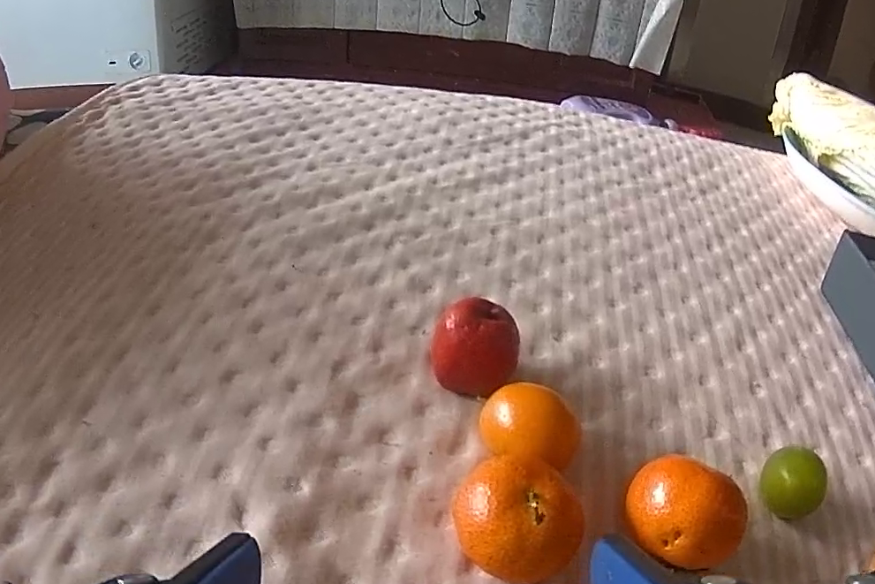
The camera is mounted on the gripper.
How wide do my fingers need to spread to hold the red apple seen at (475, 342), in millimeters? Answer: I'd estimate 32 mm.
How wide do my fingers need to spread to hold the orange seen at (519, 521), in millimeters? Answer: I'd estimate 39 mm.
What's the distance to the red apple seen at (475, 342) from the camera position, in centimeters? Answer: That's 23.5 cm.
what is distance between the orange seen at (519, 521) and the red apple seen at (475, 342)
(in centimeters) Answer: They're about 7.8 cm apart.
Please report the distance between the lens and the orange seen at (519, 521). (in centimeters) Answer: Roughly 17.9 cm from the viewpoint.
